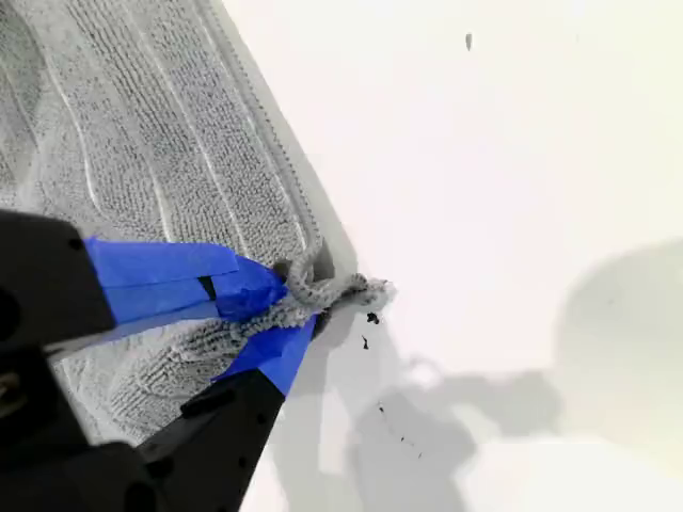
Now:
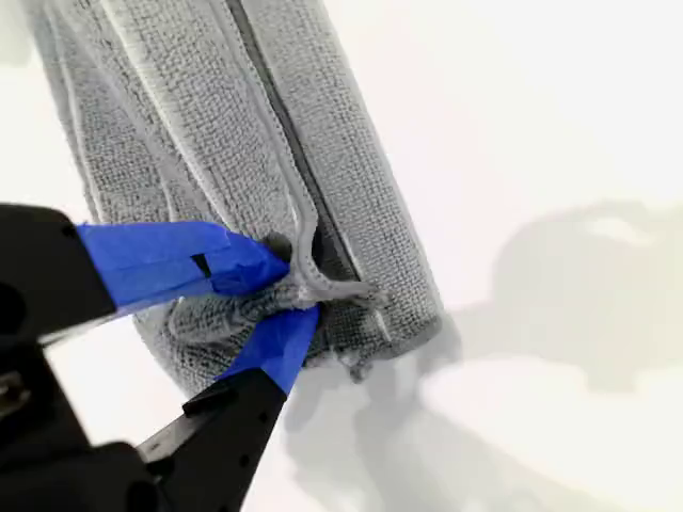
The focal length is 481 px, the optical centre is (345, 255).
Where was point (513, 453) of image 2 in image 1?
out of view
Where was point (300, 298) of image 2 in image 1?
moved
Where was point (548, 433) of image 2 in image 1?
out of view
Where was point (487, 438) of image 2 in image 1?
out of view
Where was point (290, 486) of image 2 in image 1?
out of view
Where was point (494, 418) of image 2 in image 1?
out of view
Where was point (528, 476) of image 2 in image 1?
out of view
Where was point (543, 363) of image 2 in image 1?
out of view
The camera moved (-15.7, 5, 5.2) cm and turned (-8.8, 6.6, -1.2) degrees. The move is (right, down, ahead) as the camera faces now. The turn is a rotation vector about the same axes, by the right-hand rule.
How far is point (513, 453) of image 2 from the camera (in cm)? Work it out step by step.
Same point in image 1: out of view, so can't triangulate
Estimated depth ≈ 17.0 cm
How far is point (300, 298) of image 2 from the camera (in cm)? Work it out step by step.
Same point in image 1: it moved, so can't triangulate
Estimated depth ≈ 13.0 cm
